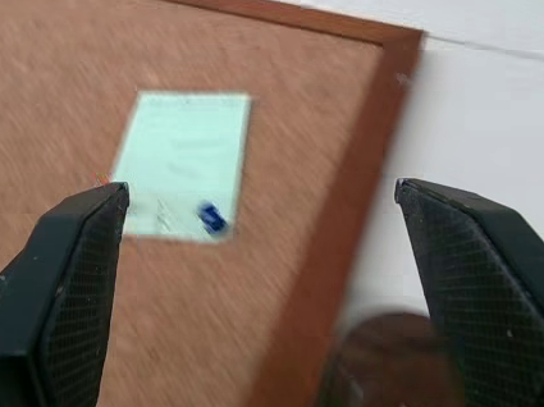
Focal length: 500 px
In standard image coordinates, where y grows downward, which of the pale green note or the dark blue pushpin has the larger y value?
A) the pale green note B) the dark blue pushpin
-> B
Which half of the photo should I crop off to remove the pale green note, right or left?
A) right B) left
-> B
